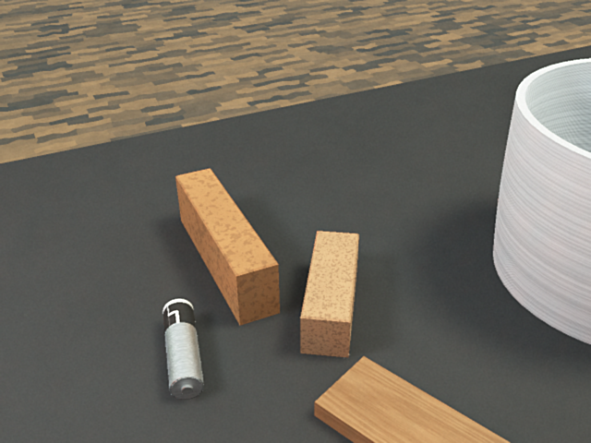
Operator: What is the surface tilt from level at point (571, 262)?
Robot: 88°.
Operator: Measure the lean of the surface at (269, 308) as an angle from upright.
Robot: 0°.
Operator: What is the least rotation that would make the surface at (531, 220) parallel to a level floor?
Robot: 88°.
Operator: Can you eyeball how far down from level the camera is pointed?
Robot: 34°.
